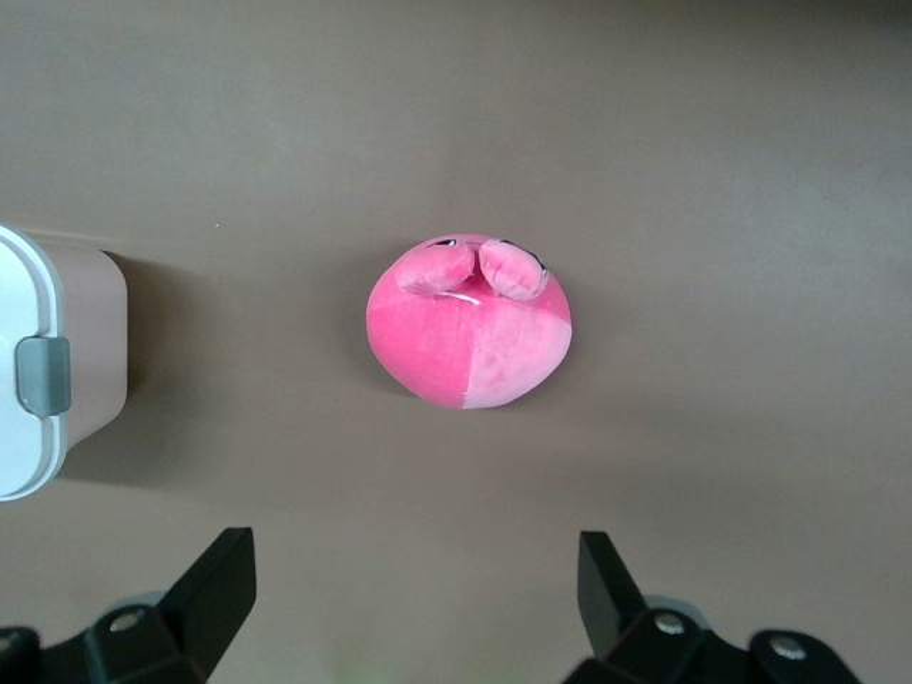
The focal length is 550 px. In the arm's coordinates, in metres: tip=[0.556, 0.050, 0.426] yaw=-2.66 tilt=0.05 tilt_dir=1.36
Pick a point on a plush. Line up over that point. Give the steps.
Plush: at (470, 327)
Spot straight below the gripper: (454, 363)
Error right in the picture ≈ 0.014 m
Error up in the picture ≈ 0.031 m
Picture right, in the arm's axes = (cos(yaw), sin(yaw)) = (cos(-2.66), sin(-2.66)) = (-0.886, -0.463)
Picture up, in the arm's axes = (-sin(yaw), cos(yaw)) = (0.463, -0.886)
Move = error right × picture right + error up × picture up = 0.014 × (-0.886, -0.463) + 0.031 × (0.463, -0.886) = (0.002, -0.034) m
Target = tip + move = (0.556, 0.050) + (0.002, -0.034) = (0.558, 0.016) m
Distance to move = √(0.002² + (-0.034)²) = 0.034 m
Lined up before the move (within 0.02 m)? 0.034 ≥ 0.02, so no
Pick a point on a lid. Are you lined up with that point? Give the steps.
Lid: at (33, 342)
Spot straight below the gripper: (454, 363)
Error right in the picture ≈ -0.326 m
Error up in the picture ≈ 0.024 m
Picture right, in the arm's axes = (cos(yaw), sin(yaw)) = (cos(-2.66), sin(-2.66)) = (-0.886, -0.463)
Picture up, in the arm's axes = (-sin(yaw), cos(yaw)) = (0.463, -0.886)
Move = error right × picture right + error up × picture up = -0.326 × (-0.886, -0.463) + 0.024 × (0.463, -0.886) = (0.300, 0.130) m
Target = tip + move = (0.556, 0.050) + (0.300, 0.130) = (0.856, 0.180) m
Distance to move = √(0.300² + 0.130²) = 0.327 m
Lined up (within 0.02 m)? 0.327 ≥ 0.02, so no
